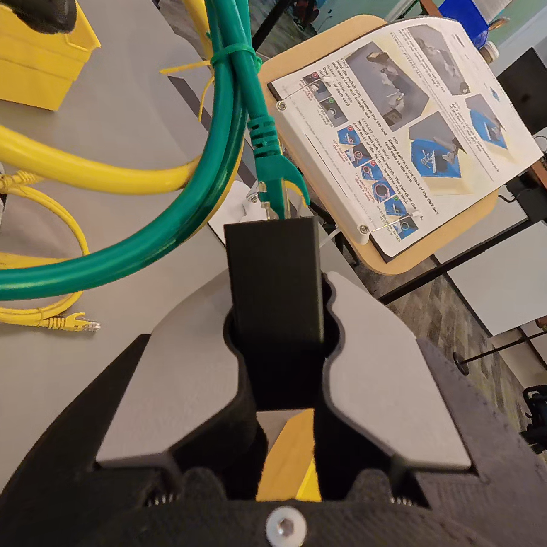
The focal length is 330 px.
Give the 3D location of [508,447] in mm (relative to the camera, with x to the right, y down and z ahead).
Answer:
(46, 34, 61)

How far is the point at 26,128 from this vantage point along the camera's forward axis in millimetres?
386

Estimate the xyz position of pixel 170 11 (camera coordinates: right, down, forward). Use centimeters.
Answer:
(-74.4, -191.4, 267.7)

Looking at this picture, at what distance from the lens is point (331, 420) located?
6.8cm

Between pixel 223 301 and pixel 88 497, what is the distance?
2.39 inches

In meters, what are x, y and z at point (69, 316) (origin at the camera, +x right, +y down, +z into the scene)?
(-0.177, 0.040, 0.296)

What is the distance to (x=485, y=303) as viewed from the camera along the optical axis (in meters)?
4.332

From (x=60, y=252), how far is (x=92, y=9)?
514 millimetres

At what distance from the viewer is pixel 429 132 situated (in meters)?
0.481

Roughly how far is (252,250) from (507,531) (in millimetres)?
73

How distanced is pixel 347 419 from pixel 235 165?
83 mm

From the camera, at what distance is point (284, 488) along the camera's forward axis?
26.3cm

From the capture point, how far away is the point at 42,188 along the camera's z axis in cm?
35.9

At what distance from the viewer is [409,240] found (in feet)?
1.469

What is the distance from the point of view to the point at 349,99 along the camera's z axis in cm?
47.9

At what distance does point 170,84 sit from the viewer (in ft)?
2.150
